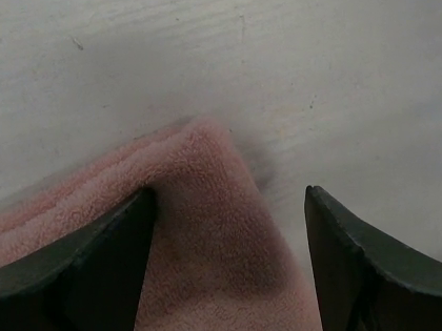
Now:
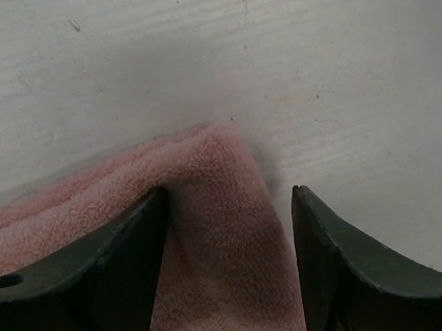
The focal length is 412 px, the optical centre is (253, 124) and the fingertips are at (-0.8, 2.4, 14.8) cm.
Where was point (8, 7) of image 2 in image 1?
[12, 27]
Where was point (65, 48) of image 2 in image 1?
[69, 67]
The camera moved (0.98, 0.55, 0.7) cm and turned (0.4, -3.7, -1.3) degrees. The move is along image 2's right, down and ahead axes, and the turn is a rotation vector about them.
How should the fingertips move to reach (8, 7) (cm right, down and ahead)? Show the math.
Same point in image 1: (12, 27)
Lens distortion: small
Corrected for the turn = (12, 27) rotated by (-0.4, 3.7, 1.3) degrees = (49, 28)
Parallax in x = 49 - 8 = 41 px
Pixels from centre = 49 - 253 = -204 px
Depth = (focal length × move right - pixels from centre × move ahead) / parallax = (412 × 0.98 - (-204) × 0.7) / 41 = (403.76 - (-142.8)) / 41 = 546.56 / 41 = 13.3 cm
Right of the camera = (x - centre x) × depth / focal length = (8 - 253) × 13.3 / 412 = -7.9 cm
Down from the camera = (y - centre y) × depth / focal length = (7 - 124) × 13.3 / 412 = -3.8 cm
From the fingertips = (right, down, depth) - fingertips = (-7.9, -3.8, 13.3) - (-0.8, 2.4, 14.8) = (-7.1, -6.2, -1.5) cm
Between the fingers? no
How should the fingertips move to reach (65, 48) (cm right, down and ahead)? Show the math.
Same point in image 1: (69, 67)
Lens distortion: small
Corrected for the turn = (69, 67) rotated by (-0.4, 3.7, 1.3) degrees = (101, 68)
Parallax in x = 101 - 65 = 36 px
Pixels from centre = 101 - 253 = -152 px
Depth = (focal length × move right - pixels from centre × move ahead) / parallax = (412 × 0.98 - (-152) × 0.7) / 36 = (403.76 - (-106.4)) / 36 = 510.16 / 36 = 14.2 cm
Right of the camera = (x - centre x) × depth / focal length = (65 - 253) × 14.2 / 412 = -6.5 cm
Down from the camera = (y - centre y) × depth / focal length = (48 - 124) × 14.2 / 412 = -2.6 cm
From the fingertips = (right, down, depth) - fingertips = (-6.5, -2.6, 14.2) - (-0.8, 2.4, 14.8) = (-5.7, -5.0, -0.6) cm
Between the fingers? no
